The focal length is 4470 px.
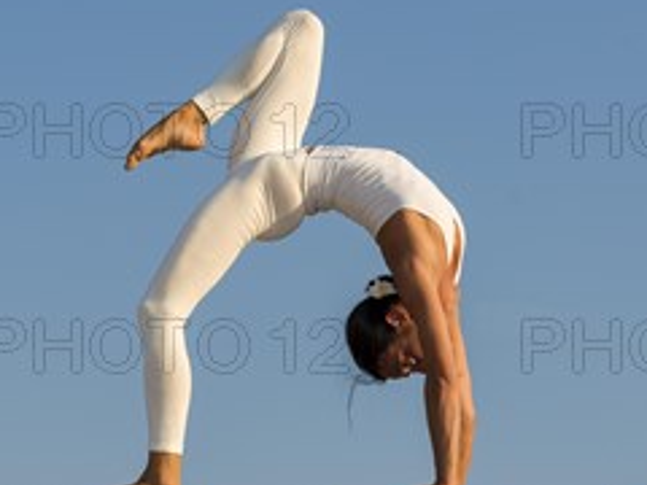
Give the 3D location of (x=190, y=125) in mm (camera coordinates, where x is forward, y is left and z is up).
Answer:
(16728, 500, 439)

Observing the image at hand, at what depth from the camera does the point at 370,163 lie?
16208mm

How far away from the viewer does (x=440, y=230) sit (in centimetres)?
1614

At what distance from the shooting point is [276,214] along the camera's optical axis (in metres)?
16.3

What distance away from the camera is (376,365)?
1615 cm

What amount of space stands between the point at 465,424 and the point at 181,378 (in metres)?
1.03

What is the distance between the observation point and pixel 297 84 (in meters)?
16.8

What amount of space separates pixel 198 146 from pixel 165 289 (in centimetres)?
73

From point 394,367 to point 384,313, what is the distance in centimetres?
22

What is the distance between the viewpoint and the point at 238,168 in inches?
652

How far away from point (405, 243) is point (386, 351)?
0.41 m

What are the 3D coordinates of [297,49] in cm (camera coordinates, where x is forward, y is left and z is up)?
(1676, 10, 72)

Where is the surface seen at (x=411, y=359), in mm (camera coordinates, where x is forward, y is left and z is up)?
(16126, -316, -423)

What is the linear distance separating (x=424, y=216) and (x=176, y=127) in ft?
3.85

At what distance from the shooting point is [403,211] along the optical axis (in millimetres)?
16004

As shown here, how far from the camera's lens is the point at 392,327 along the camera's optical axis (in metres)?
16.1

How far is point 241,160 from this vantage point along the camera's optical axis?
16706mm

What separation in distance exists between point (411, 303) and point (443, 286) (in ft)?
0.82
